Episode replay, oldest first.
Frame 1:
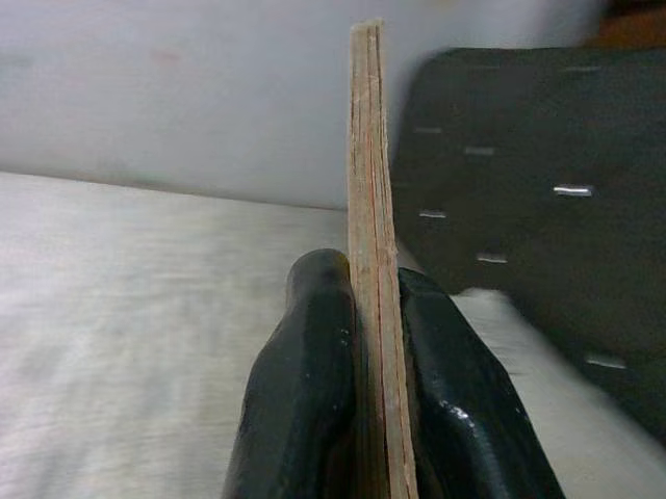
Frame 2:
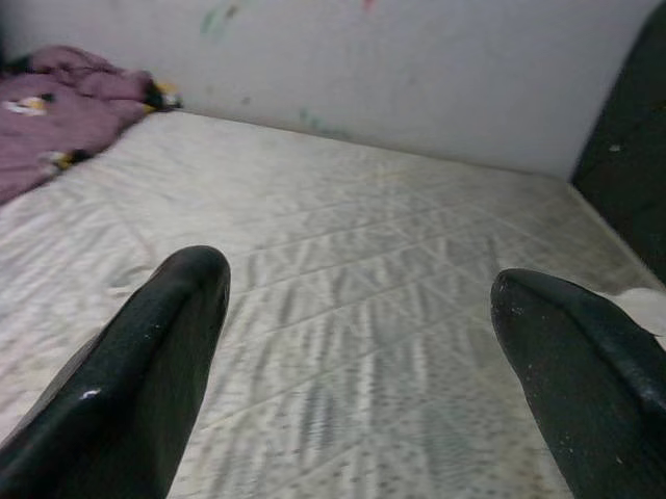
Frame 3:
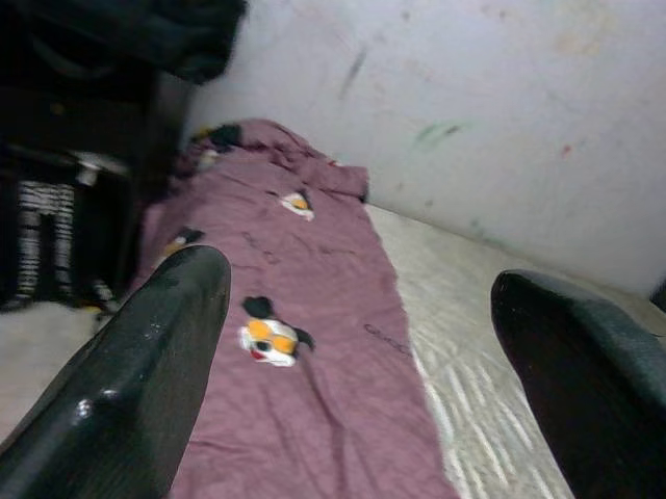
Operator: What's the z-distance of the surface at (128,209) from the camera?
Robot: around 95.2 cm
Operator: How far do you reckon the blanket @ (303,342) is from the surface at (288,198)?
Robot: around 45.0 cm
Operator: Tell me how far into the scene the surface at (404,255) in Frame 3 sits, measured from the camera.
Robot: around 111.8 cm
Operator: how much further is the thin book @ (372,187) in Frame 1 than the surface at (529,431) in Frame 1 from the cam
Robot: around 3.8 cm
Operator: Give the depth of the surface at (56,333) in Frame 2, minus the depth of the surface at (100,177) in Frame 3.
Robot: -35.4 cm
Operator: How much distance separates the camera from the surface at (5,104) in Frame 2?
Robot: around 106.8 cm
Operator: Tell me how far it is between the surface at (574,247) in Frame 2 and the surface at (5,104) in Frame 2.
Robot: around 142.3 cm
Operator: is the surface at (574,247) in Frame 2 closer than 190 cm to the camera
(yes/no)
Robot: yes
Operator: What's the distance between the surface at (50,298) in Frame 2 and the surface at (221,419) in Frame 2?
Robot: around 32.5 cm
